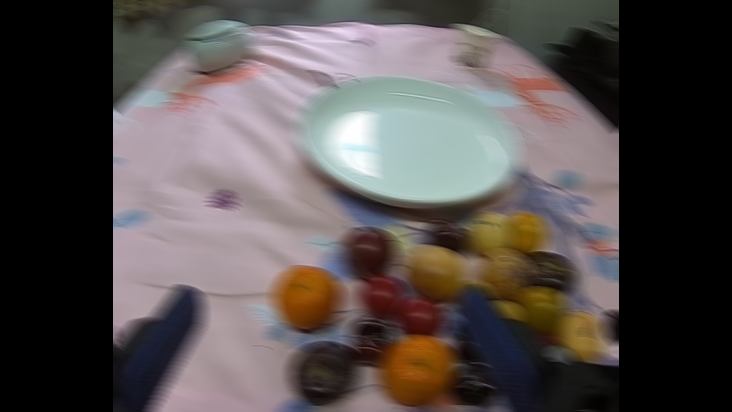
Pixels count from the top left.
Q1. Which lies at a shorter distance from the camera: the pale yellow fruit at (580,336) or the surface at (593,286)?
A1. The pale yellow fruit at (580,336) is the nearer one.

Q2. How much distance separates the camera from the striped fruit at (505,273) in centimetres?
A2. Close to 21.6 cm.

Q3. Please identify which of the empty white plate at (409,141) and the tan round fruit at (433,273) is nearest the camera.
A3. Pretty sure it's the tan round fruit.

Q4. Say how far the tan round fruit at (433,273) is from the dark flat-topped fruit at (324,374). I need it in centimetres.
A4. roughly 10.1 cm

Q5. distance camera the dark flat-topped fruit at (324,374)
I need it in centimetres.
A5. Around 17.4 cm.

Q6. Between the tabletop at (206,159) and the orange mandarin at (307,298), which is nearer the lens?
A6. The closer one is the orange mandarin.

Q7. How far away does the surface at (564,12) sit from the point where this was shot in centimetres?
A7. Maybe 106.5 cm.

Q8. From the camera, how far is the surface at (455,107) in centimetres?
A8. Somewhere near 41.6 cm.

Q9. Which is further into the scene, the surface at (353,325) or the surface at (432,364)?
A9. The farther one is the surface at (353,325).

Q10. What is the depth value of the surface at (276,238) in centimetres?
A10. It's roughly 26.7 cm from the lens.

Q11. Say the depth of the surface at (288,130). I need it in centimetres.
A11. Estimated at 38.6 cm.

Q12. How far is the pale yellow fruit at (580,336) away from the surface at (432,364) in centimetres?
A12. The distance is about 12.3 cm.

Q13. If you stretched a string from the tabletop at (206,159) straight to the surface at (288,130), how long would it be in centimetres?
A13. 11.0 cm or so.

